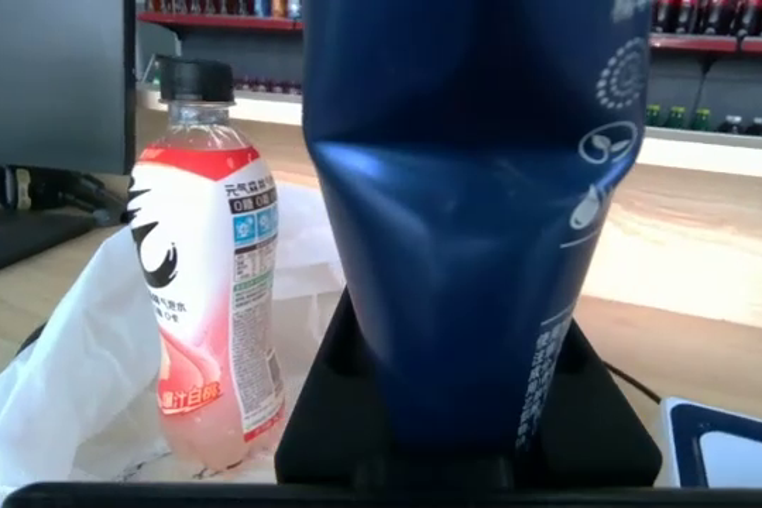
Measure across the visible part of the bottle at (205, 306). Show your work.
Physical size: about 20.2 cm
Edge pixels: (198, 79), (211, 469)
Size in pixels = sqrt((211 - 198)^2 + (469 - 79)^2) = 390 px
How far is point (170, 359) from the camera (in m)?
0.234
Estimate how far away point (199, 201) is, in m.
0.202
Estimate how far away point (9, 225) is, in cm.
57.4
